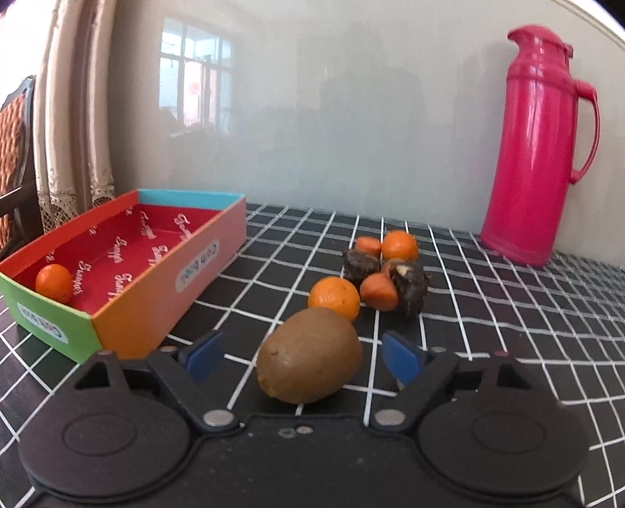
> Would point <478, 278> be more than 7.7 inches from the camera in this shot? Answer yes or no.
yes
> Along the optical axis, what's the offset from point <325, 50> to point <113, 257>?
-4.1 inches
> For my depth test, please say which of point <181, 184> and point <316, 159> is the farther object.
point <181, 184>
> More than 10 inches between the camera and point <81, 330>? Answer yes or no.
no
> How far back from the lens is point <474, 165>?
16.6 inches
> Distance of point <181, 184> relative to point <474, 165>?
22.6 inches
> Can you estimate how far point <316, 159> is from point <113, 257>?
14.2 inches
